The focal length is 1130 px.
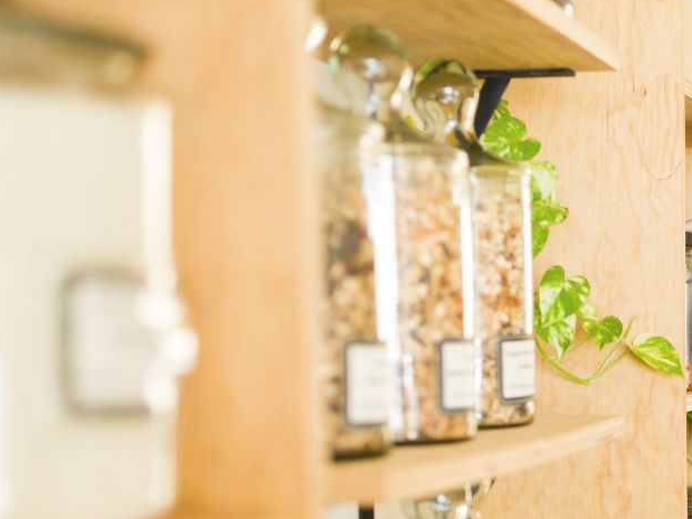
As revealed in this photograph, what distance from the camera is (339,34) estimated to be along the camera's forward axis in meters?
1.13

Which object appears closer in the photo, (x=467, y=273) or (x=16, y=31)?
(x=16, y=31)

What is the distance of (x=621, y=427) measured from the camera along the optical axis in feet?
4.10

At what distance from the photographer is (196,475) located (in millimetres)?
638

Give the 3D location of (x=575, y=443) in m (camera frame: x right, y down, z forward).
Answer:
(0.22, 0.18, 1.08)

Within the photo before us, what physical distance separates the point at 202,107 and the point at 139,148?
89 millimetres

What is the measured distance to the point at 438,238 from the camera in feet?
3.11

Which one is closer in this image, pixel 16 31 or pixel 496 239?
pixel 16 31

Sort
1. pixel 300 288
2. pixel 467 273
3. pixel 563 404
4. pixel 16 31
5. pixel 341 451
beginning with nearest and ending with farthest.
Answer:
pixel 16 31 → pixel 300 288 → pixel 341 451 → pixel 467 273 → pixel 563 404

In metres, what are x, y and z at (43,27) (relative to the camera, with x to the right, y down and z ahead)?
(-0.13, -0.10, 0.51)

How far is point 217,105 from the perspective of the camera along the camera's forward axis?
632 millimetres

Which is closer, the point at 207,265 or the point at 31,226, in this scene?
the point at 31,226

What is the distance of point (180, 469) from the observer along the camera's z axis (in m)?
0.65

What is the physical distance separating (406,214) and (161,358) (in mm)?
403

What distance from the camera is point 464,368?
956 mm

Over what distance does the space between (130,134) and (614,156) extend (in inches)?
42.0

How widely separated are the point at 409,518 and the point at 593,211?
1.91 ft

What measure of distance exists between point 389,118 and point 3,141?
484 millimetres

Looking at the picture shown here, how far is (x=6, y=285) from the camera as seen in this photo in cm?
50

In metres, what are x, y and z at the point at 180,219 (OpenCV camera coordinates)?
(-0.09, -0.02, 0.65)

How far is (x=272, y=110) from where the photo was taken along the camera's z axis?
2.03ft

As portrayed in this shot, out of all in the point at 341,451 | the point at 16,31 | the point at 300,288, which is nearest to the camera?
the point at 16,31

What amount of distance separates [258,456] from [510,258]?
1.74 feet
